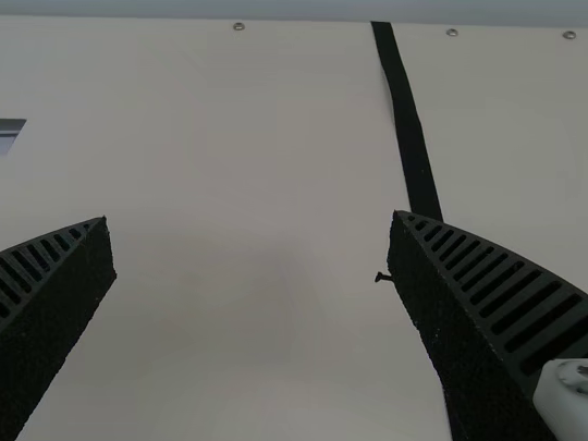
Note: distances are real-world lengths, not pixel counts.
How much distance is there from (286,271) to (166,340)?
3.78 inches

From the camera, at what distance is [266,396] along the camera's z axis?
25.7 cm

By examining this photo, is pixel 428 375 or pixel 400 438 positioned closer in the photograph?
pixel 400 438

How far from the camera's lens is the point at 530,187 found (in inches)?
14.58

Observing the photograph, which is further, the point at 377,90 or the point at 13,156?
the point at 377,90

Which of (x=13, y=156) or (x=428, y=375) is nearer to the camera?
(x=428, y=375)

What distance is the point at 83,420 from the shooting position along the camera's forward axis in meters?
0.245

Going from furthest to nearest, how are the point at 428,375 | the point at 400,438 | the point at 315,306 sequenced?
the point at 315,306 > the point at 428,375 > the point at 400,438

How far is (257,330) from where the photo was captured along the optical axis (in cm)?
28.3

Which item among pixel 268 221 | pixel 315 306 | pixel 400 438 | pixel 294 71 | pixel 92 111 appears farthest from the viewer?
pixel 294 71

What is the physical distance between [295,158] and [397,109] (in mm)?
124

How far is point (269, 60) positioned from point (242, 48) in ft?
0.128

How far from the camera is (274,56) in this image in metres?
0.481

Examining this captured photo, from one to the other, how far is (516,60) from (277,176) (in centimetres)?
32.3

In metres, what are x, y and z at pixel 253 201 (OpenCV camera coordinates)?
(-0.034, -0.015, 0.351)

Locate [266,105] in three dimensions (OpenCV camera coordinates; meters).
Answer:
(-0.028, -0.115, 0.428)

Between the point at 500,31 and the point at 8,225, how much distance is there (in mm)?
565

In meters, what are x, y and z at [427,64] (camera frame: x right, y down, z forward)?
(0.146, -0.171, 0.478)

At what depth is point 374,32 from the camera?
1.697 ft

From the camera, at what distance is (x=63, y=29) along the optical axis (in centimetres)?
50.7

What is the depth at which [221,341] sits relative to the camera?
27.7 centimetres

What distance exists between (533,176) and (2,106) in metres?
0.509

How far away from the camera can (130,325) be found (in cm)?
28.2
